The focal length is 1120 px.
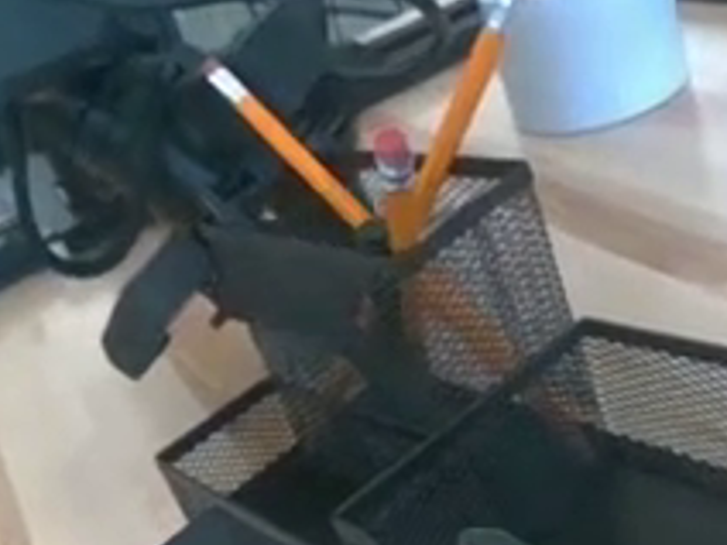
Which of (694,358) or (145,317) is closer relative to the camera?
(694,358)

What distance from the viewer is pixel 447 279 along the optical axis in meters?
0.31

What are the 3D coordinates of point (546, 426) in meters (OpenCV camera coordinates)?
(0.053, 0.045, 0.330)

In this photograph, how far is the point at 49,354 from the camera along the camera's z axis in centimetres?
57.0

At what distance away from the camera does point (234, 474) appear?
0.39m

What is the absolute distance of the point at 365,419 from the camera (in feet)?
1.18

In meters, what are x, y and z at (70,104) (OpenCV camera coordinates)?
(-0.106, -0.060, 0.397)

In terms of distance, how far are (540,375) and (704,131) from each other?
0.27 meters

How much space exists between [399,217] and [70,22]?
14.3 centimetres

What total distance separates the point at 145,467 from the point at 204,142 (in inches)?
5.26

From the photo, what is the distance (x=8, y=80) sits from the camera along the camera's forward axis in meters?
0.38

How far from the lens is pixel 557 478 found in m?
0.34

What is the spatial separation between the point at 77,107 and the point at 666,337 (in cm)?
21.8

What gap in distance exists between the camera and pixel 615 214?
506 millimetres

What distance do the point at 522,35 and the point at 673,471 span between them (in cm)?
31.2

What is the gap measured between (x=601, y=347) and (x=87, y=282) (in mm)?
385

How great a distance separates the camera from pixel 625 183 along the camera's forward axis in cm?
53.0

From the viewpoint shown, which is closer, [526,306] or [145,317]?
[526,306]

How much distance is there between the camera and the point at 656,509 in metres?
0.33

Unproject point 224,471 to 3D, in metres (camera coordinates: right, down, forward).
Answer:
(-0.050, 0.070, 0.388)
